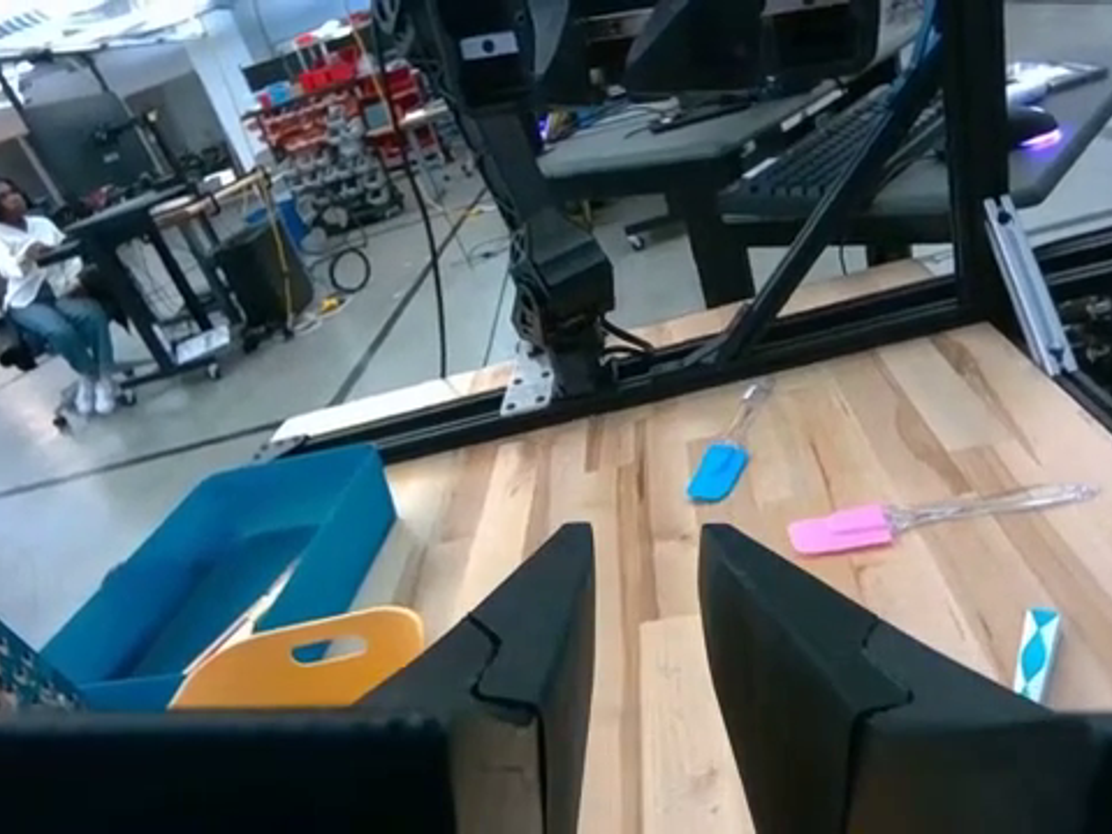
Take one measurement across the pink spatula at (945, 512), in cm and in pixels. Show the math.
Physical size: about 18.0 cm
Endpoints: (790, 539), (1094, 488)
Size in pixels = sqrt((1094 - 790)^2 + (539 - 488)^2) = 308 px
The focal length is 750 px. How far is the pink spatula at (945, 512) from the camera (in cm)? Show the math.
Depth = focal length * physical size / size in pixels = 750 * 18.0 / 308 = 43.8 cm
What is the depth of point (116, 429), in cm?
377.6
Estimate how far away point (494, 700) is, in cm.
5.9
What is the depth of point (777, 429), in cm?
59.5
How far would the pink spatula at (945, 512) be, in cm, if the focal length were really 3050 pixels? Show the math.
Depth = focal length * physical size / size in pixels = 3050 * 18.0 / 308 = 178.2 cm
